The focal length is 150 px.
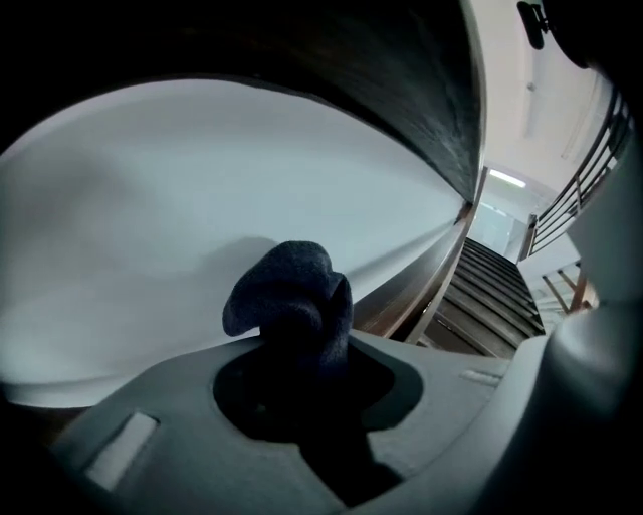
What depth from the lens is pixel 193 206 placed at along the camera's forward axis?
0.269 feet

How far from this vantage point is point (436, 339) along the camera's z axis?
2.302 feet

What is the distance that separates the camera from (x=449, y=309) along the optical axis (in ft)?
2.797

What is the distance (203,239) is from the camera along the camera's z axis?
0.305ft

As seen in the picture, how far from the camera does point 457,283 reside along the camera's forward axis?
1089mm

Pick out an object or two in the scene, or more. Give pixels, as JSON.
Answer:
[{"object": "bunched dark blue cloth", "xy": [292, 298]}]

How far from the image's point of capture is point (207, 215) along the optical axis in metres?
0.089

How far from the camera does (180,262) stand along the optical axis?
0.283ft

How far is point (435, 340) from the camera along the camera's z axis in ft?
2.300
